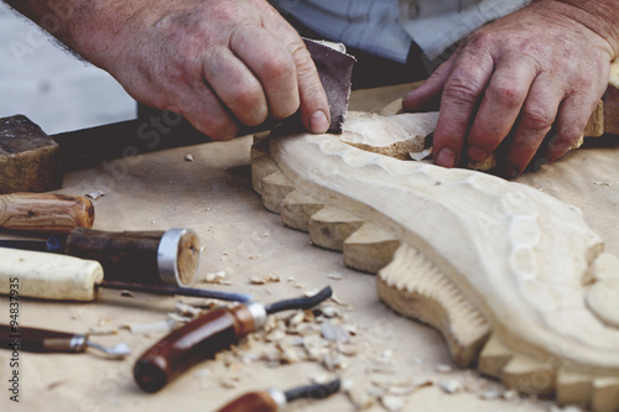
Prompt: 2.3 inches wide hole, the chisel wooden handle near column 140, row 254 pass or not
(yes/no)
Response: Yes.

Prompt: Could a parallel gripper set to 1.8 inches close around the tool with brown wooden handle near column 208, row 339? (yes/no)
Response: Yes.

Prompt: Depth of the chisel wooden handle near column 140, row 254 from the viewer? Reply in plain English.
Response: It's about 26.9 inches away.

